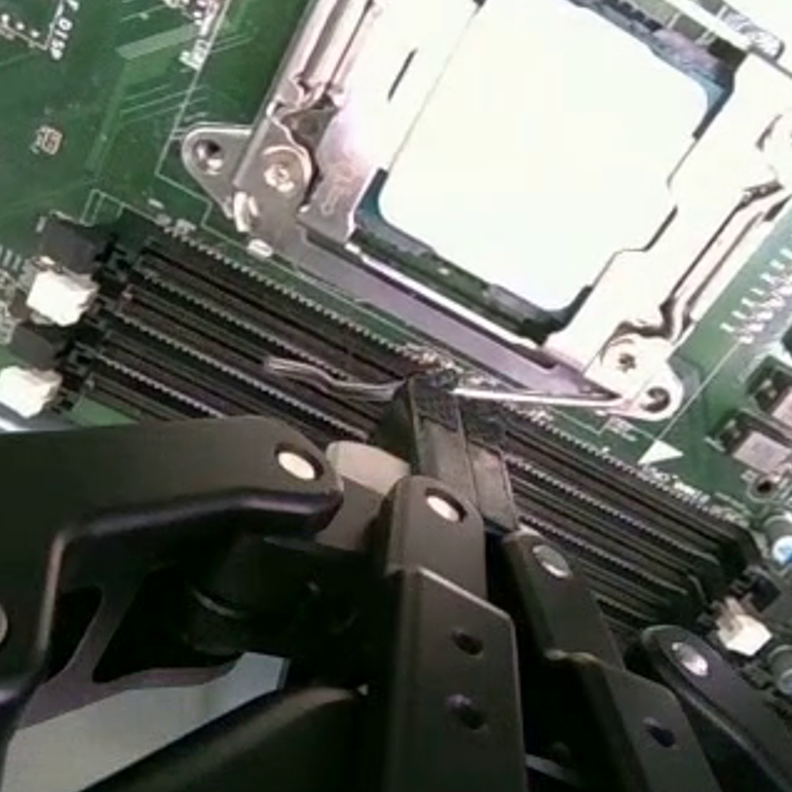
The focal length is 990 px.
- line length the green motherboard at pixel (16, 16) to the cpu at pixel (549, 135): 8.8 centimeters
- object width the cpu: 4.3 centimeters
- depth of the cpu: 15.6 centimeters
